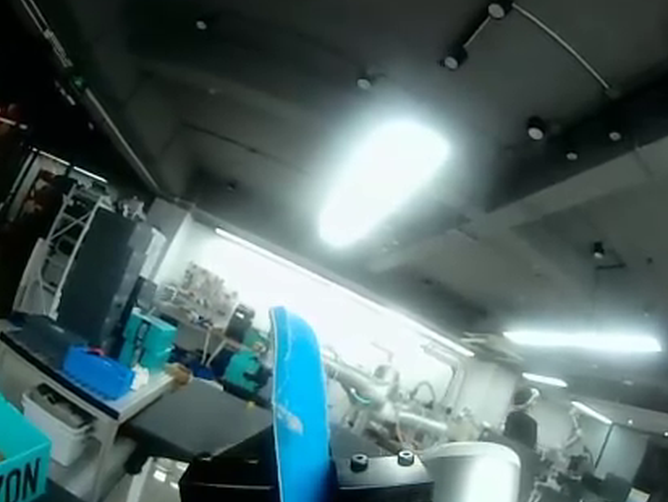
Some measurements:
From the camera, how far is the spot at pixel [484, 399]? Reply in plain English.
That's 4.45 meters.
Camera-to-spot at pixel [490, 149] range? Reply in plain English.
The spot at pixel [490, 149] sits about 2.02 meters away.
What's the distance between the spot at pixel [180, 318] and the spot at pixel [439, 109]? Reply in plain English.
They're about 3.99 meters apart.
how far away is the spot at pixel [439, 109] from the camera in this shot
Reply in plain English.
Roughly 1.94 meters from the viewpoint.
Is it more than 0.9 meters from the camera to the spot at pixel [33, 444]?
No
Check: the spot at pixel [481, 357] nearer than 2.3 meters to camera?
No
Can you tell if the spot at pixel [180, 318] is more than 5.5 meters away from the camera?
No
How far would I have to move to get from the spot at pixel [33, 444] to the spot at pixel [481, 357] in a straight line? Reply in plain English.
The distance is about 5.25 meters.
